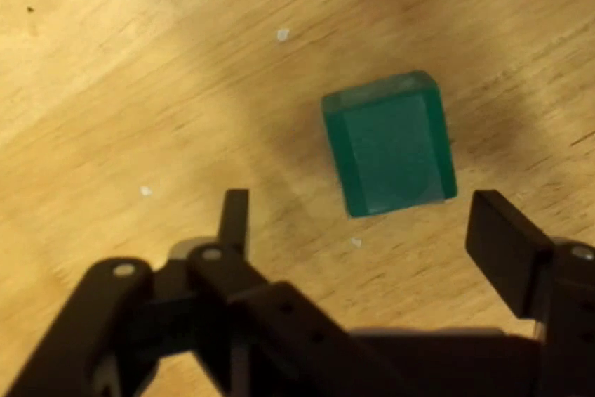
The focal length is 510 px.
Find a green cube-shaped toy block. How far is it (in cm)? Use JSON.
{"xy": [386, 125], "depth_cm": 16.4}
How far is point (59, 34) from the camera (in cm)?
19.2
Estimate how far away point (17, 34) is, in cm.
19.4
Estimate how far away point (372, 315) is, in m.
0.224
